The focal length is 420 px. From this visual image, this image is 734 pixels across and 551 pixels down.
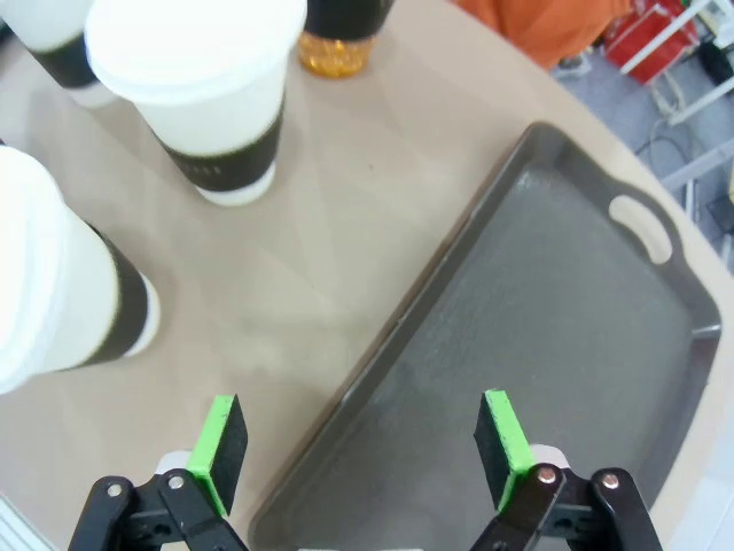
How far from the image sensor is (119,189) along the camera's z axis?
262 mm

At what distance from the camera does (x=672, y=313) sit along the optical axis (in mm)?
329

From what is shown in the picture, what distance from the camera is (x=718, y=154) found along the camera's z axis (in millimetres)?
1079

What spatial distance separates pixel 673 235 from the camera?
1.007 ft

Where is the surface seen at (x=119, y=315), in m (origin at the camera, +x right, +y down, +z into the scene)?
(-0.120, 0.014, 0.177)

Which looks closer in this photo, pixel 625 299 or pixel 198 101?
pixel 198 101

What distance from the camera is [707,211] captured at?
1.609m

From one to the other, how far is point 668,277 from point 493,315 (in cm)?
20.2

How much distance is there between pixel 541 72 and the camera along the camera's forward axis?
0.344 m

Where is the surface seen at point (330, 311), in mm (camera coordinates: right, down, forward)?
(-25, 17, 276)

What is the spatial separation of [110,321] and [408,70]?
0.950ft

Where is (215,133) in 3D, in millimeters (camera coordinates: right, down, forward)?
(-66, -65, 164)

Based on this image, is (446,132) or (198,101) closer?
(198,101)

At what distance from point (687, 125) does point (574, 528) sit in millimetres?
2516

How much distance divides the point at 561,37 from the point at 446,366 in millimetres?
448

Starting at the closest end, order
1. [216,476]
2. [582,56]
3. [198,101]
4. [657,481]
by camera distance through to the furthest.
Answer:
[216,476], [198,101], [657,481], [582,56]

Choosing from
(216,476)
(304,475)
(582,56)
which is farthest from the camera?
(582,56)

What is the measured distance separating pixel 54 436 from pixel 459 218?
1.128 ft

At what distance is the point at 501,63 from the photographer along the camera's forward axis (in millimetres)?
336

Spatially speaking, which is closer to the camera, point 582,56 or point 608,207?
point 608,207

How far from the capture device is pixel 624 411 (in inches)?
11.93

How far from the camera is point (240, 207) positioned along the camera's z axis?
0.276m

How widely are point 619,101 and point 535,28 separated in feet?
5.293
